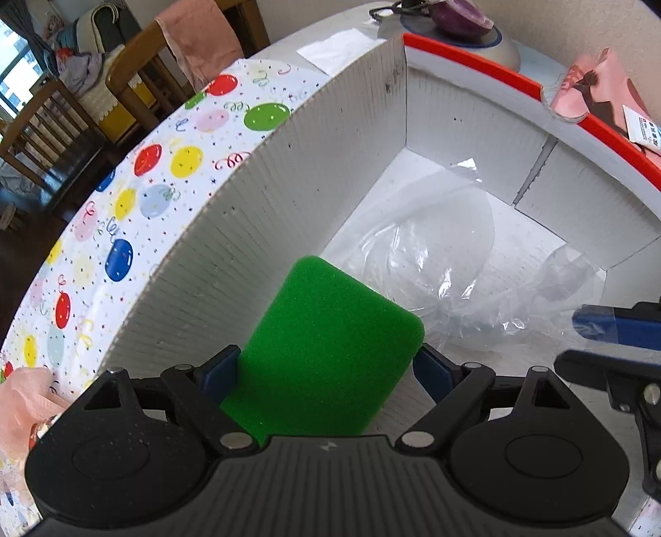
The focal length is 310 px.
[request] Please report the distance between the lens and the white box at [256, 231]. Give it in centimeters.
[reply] Depth: 14.4 cm.
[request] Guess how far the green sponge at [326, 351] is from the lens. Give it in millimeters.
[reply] I'd estimate 125 mm.
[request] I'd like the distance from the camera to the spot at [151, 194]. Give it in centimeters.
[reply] That's 26.9 cm.
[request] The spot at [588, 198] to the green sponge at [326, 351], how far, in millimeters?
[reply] I get 183 mm.
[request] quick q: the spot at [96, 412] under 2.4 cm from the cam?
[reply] No.
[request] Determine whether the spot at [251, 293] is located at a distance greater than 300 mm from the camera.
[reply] No.
